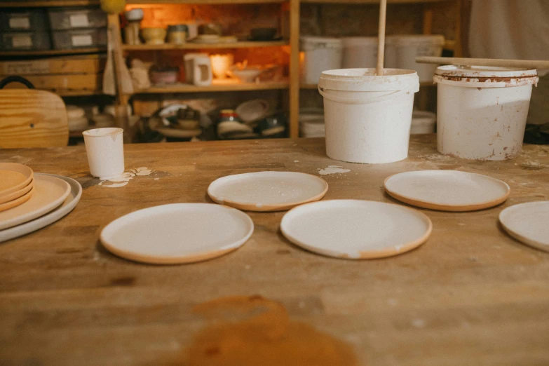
the shelf plank at pixel (205,46) or the bucket lid at pixel (485,76) farther away ... The shelf plank
distance from the white ceramic cup at pixel (104,151) to the bucket lid at pixel (485,76) ... 0.9 metres
the white ceramic cup at pixel (104,151) camera depth ... 1.4 metres
the white plastic bucket at pixel (482,111) depth ... 1.5 metres
viewer distance to the point at (333,130) ... 1.5 metres
measured distance the point at (333,130) to the white plastic bucket at pixel (482,111) ... 0.3 metres
camera range to the point at (46,269) ... 1.0 metres
the point at (1,209) or the point at (446,86) farther away ... The point at (446,86)
